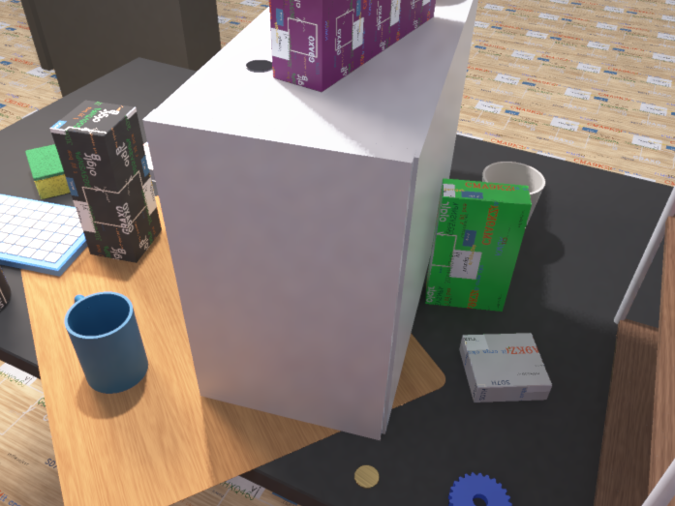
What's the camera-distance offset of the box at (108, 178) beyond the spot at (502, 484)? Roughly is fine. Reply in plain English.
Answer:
The difference in camera distance, the box at (108, 178) minus the spot at (502, 484), is 15 cm.
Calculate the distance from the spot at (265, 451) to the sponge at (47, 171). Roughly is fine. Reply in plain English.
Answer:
The estimated distance from the sponge at (47, 171) to the spot at (265, 451) is 58 cm.
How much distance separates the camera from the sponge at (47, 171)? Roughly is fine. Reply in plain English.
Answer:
The range from the camera to the sponge at (47, 171) is 93 cm.
